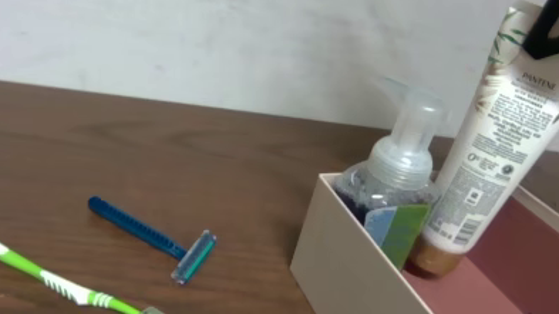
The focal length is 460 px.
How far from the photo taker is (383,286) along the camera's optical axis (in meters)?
0.262

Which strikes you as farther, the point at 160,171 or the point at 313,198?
the point at 160,171

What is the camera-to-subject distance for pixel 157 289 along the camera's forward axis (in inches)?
12.97

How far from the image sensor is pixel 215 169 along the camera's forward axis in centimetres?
49.2

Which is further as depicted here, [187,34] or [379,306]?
[187,34]

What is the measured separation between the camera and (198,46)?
0.580 meters

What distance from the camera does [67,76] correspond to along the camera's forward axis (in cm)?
57.0

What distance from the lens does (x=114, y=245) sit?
360 mm

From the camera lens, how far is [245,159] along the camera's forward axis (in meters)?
0.524

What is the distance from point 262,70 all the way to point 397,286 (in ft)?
1.365

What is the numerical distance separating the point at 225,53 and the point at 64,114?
8.01 inches

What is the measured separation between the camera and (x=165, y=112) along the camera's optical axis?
0.582m

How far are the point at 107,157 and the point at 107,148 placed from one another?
0.055 feet

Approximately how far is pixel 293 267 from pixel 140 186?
16.7 centimetres

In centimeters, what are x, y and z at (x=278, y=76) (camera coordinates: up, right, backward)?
(10.6, -0.2, -62.0)

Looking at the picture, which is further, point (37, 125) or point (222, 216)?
point (37, 125)

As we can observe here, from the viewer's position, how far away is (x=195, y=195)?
442mm

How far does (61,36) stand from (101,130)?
129 mm

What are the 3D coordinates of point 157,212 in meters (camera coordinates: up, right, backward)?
(-0.049, -0.108, -0.408)

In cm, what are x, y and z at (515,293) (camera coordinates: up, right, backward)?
(-11.9, 20.5, -39.0)

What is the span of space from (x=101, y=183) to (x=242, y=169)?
14.7cm

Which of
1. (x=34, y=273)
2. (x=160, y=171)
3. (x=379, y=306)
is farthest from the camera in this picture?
(x=160, y=171)

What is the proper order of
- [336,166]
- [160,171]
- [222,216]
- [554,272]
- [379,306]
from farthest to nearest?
[336,166]
[160,171]
[222,216]
[554,272]
[379,306]
